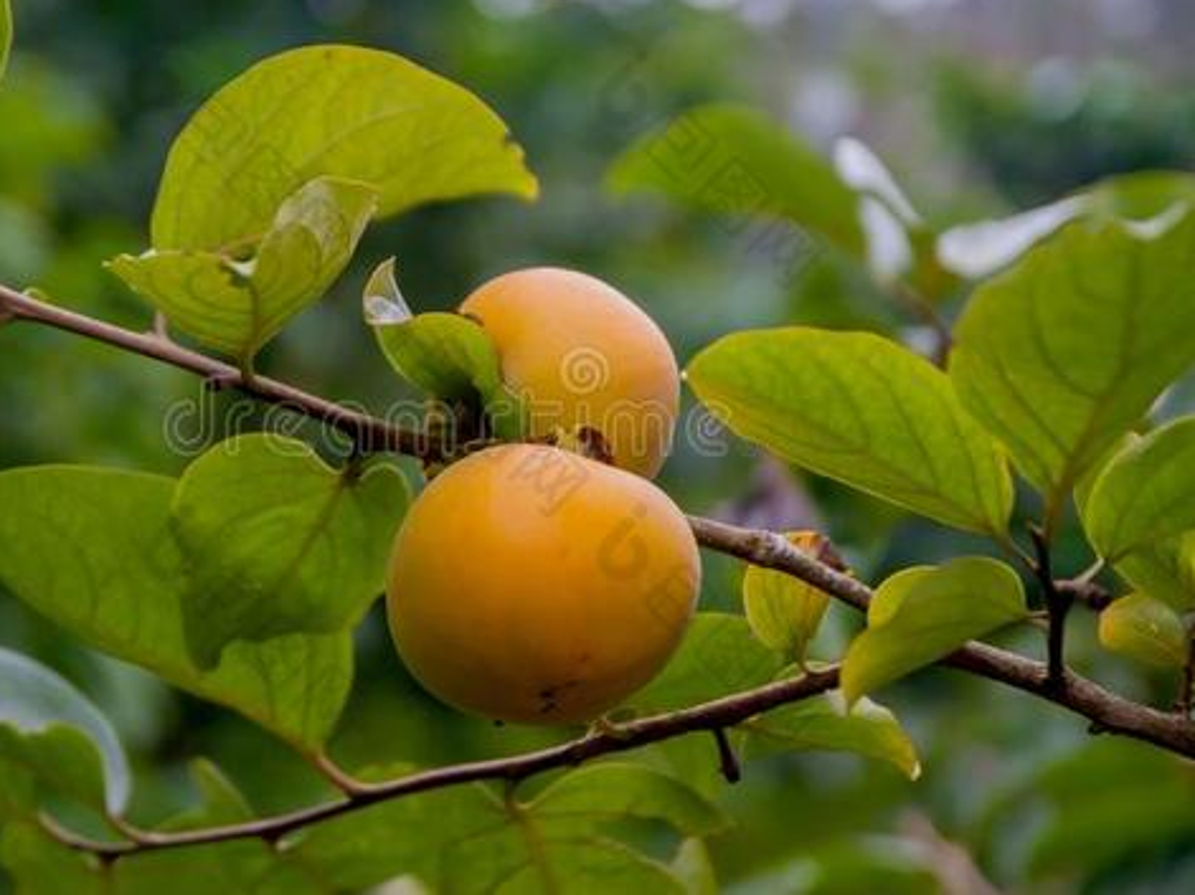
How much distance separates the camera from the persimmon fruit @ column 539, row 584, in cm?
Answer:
49.8 centimetres or so.
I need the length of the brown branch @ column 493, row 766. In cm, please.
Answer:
I make the brown branch @ column 493, row 766 about 16.1 centimetres.
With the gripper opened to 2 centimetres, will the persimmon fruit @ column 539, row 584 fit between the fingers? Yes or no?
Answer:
no
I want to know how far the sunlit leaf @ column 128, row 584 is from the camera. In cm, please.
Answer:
62.1 centimetres.
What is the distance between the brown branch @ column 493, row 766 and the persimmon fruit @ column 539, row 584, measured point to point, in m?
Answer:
The distance is about 0.106 metres.
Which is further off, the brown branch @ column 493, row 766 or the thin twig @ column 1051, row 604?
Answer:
The brown branch is farther.
